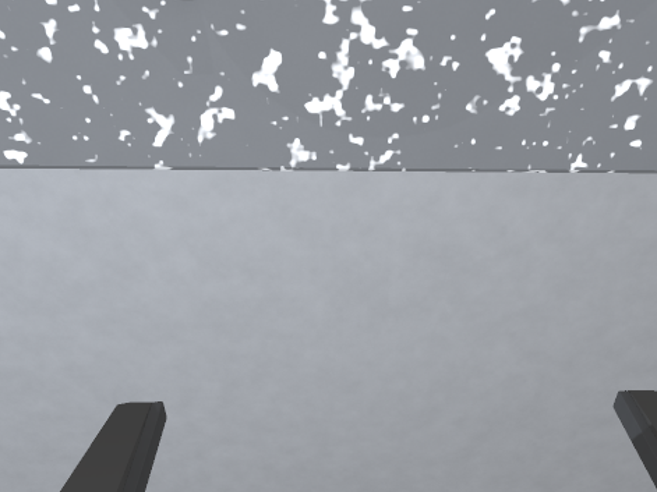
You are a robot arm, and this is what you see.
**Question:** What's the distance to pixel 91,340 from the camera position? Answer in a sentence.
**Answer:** Relative to the camera, pixel 91,340 sits at a depth of 1.3 metres.

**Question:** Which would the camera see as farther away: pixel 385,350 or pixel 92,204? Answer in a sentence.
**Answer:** Checking pixel 385,350 against pixel 92,204, the farther from the camera turns out to be pixel 385,350.

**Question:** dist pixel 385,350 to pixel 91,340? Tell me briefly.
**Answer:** The Euclidean distance from pixel 385,350 to pixel 91,340 measures 0.7 metres.

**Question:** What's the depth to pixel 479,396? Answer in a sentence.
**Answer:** As far as I can tell, pixel 479,396 is 1.5 metres from the camera.

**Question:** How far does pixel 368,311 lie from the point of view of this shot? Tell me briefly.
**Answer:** Pixel 368,311 has a depth from the camera of 1.3 metres.

